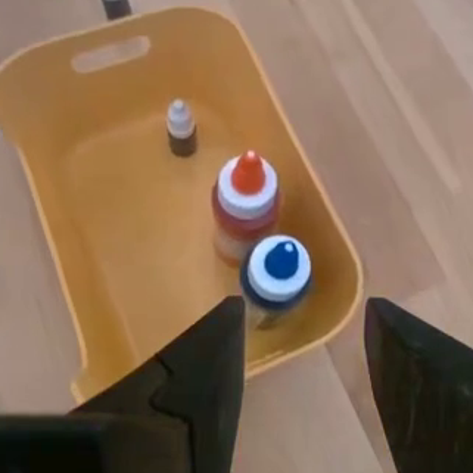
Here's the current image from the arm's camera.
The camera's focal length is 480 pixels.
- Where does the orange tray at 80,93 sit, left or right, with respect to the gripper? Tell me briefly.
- The answer is left.
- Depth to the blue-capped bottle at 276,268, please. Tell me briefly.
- 8.2 inches, roughly.
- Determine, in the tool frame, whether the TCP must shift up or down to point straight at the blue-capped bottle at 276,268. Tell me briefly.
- Move down.
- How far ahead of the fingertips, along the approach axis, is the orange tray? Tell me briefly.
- The orange tray is 8.3 inches ahead.
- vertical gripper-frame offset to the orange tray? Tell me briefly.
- You need 1.6 inches up.
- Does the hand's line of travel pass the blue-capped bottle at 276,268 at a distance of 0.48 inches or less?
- No.
